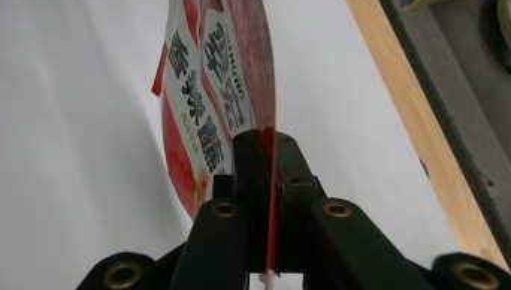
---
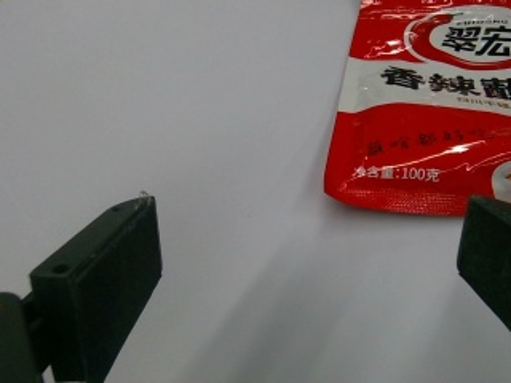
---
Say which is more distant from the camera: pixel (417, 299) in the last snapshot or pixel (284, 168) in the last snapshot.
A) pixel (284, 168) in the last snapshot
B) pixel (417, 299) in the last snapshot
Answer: A
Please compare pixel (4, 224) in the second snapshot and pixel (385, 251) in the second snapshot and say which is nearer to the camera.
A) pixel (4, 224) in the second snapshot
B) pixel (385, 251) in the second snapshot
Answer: B
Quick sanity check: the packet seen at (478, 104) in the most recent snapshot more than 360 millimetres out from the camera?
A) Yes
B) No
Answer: B
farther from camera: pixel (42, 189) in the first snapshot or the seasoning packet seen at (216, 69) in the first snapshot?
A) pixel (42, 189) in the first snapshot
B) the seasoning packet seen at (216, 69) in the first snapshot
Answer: A
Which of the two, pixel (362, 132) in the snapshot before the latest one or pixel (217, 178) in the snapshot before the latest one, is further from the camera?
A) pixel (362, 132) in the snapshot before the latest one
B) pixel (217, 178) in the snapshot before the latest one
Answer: A
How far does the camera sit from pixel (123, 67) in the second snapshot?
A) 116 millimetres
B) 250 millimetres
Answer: B
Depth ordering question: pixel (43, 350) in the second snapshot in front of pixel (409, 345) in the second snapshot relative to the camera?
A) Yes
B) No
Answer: A
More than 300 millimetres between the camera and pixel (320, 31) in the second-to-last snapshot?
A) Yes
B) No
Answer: A
